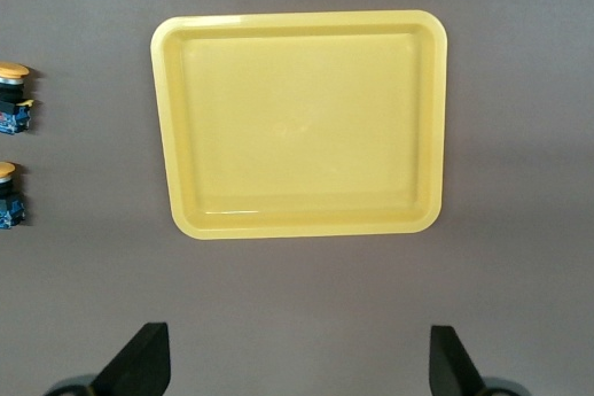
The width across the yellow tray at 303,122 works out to 331 millimetres.
